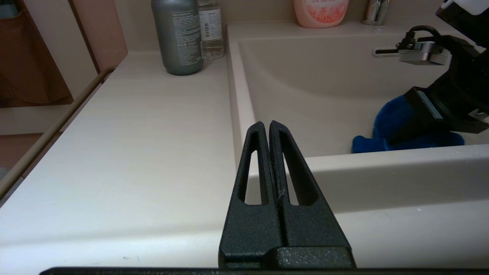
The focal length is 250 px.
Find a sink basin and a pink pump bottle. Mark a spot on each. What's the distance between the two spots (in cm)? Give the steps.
Sink basin: at (311, 83), depth ≈ 49.4 cm
Pink pump bottle: at (319, 13), depth ≈ 48.4 cm
Offset across the image ≈ 13.4 cm
Depth offset = 49.4 − 48.4 = 1.0 cm
Straight-line distance = √(offset across the image² + depth offset²) = √(13.4² + 1.0²) = 13.4 cm
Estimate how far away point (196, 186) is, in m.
0.26
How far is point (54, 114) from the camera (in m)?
0.63
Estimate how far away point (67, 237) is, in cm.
21.4
